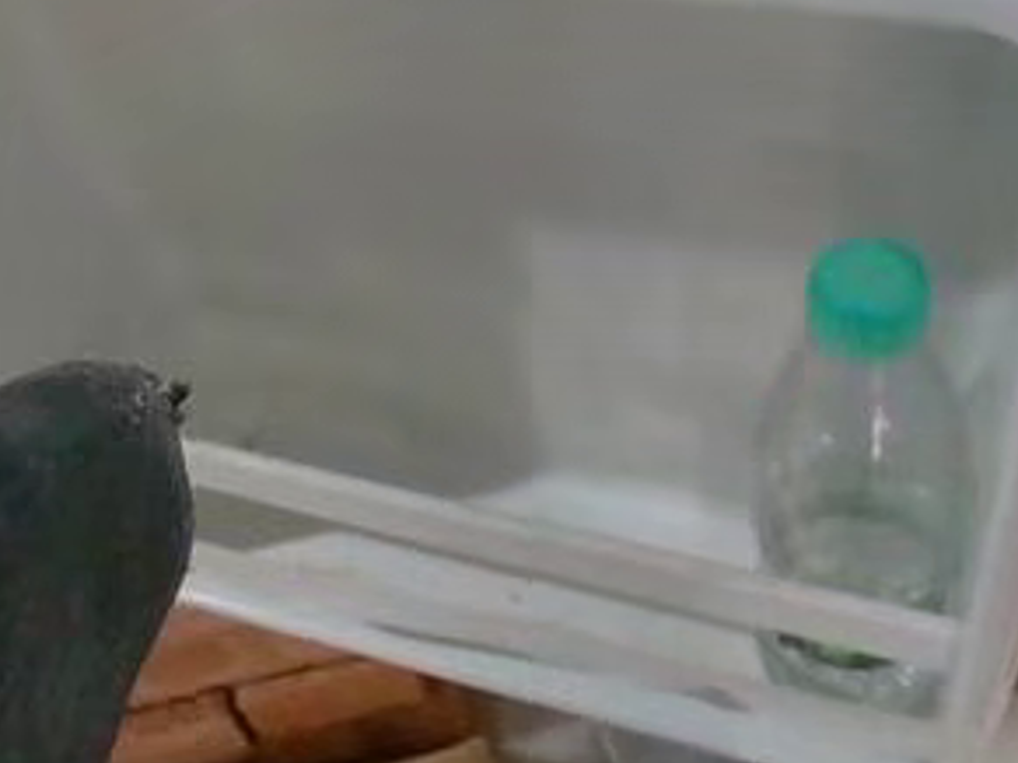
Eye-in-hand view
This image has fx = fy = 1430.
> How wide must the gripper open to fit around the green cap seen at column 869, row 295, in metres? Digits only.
0.033
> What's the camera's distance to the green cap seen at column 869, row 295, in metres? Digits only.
0.372
